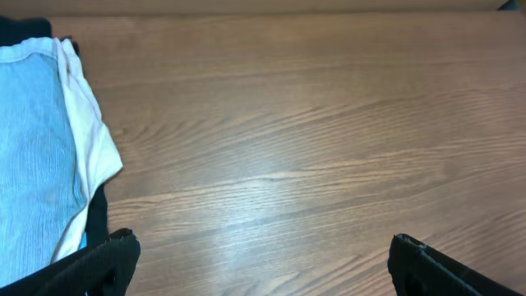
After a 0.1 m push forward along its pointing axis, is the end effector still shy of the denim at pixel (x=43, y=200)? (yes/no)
Yes
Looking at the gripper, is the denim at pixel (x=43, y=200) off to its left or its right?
Left
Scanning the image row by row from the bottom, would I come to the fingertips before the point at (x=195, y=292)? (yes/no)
No
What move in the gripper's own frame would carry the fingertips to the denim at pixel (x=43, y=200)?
0.276 m left, 0.131 m down and 0.197 m forward
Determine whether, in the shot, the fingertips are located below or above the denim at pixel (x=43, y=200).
Below
